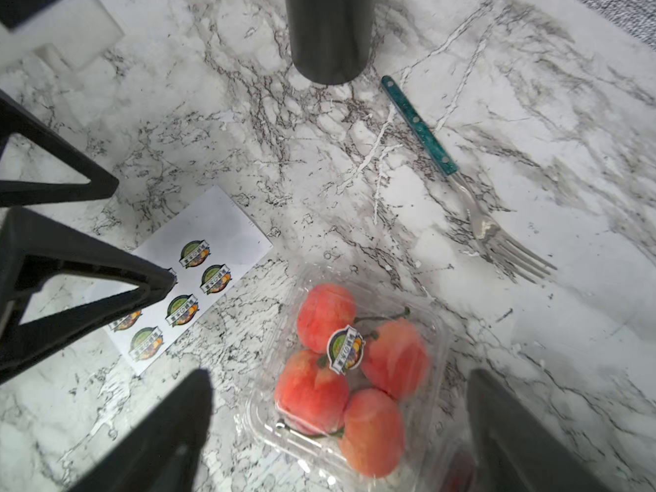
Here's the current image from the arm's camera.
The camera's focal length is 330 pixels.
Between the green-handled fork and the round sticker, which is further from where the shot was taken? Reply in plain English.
The green-handled fork is further away.
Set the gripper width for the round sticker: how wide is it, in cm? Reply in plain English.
Around 2.4 centimetres across.
